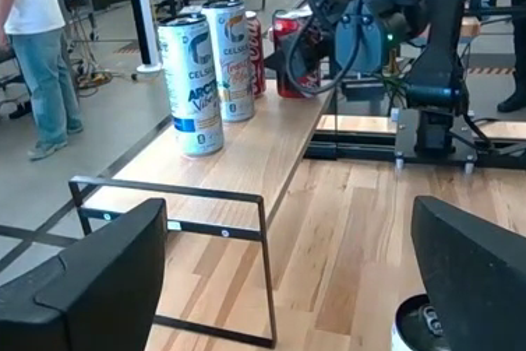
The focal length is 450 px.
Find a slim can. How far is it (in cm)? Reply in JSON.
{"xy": [183, 32], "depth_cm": 47.4}
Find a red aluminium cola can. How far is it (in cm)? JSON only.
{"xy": [254, 28], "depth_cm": 59.5}
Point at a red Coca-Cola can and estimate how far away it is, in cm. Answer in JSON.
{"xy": [289, 20], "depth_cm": 58.4}
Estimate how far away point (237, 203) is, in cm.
42.3
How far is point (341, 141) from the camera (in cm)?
82.7
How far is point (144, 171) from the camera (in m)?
0.514
